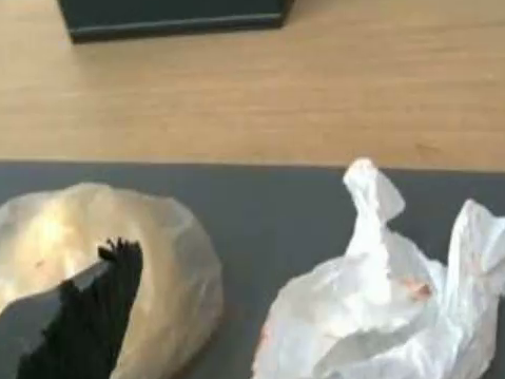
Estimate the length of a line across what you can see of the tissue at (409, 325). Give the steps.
Real span ≈ 7.6 cm
Edges: (292, 279), (492, 357)
Apparent span = sqrt((492 - 292)^2 + (357 - 279)^2) = 215 px
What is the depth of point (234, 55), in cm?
39.8
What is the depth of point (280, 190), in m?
0.271
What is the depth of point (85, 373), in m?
0.095
